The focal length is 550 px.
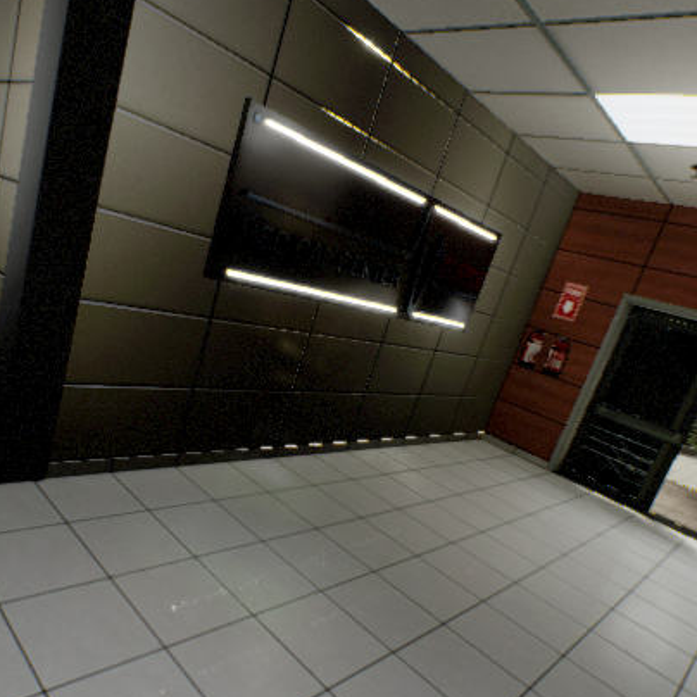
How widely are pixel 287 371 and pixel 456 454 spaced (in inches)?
117

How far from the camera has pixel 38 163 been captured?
2.62 m

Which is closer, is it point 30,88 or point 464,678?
point 464,678

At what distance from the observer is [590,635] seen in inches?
135

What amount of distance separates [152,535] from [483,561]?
2.37m

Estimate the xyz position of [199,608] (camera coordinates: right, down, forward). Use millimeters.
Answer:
(-705, 1225, 2423)

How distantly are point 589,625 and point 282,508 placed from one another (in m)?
2.09

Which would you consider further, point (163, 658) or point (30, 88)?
point (30, 88)

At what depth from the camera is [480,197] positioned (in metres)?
5.68

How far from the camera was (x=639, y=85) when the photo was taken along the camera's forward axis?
4.02 m

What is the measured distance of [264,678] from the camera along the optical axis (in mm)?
2143

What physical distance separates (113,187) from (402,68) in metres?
2.43

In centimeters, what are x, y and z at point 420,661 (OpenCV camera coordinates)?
(34, 153, 261)

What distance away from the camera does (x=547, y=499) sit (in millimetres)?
5962

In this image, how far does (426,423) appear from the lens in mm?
6462

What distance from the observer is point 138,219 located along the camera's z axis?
307 cm

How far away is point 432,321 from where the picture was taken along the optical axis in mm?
5685

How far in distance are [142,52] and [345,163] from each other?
160 cm

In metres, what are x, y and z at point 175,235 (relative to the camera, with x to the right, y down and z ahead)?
(-1.05, -0.66, 3.27)

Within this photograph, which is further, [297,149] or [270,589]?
[297,149]

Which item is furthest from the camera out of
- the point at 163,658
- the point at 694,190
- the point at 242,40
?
the point at 694,190

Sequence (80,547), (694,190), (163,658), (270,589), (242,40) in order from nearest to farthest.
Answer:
1. (163,658)
2. (80,547)
3. (270,589)
4. (242,40)
5. (694,190)

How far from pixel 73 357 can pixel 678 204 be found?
21.1ft
